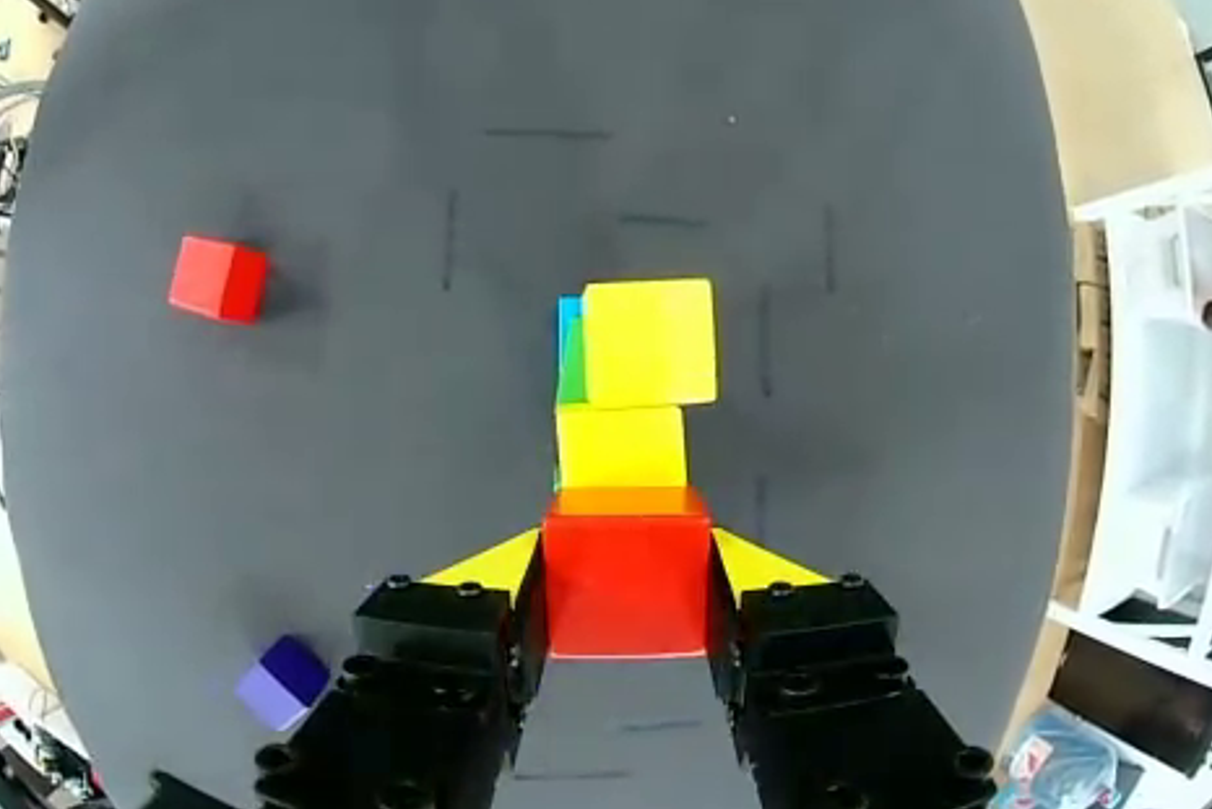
<question>Which way could the yellow cube located at (648, 331) slide in the image and risk hitting the red cube located at (217, 277), left or right?</question>
<answer>left</answer>
<question>To decrease the gap between the purple cube located at (284, 680) and the yellow cube located at (648, 331) by moving only the purple cube located at (284, 680), do I sweep it right or left in the image?</question>
<answer>right</answer>
<question>Which side of the image, right or left, is nearer to the purple cube located at (284, 680)?</question>
<answer>left</answer>
